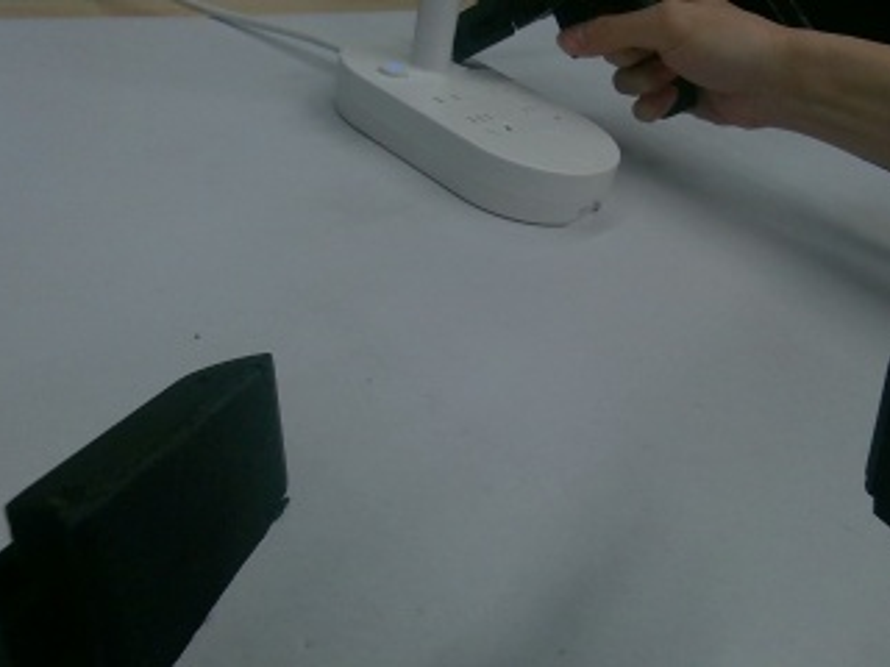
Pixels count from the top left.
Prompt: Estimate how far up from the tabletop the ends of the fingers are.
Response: 7.7 cm

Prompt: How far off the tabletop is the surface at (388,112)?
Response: 2.0 cm

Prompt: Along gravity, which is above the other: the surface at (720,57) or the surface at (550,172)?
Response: the surface at (720,57)

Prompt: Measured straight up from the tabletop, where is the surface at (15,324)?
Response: 0.0 cm

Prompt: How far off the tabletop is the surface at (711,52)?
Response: 8.1 cm

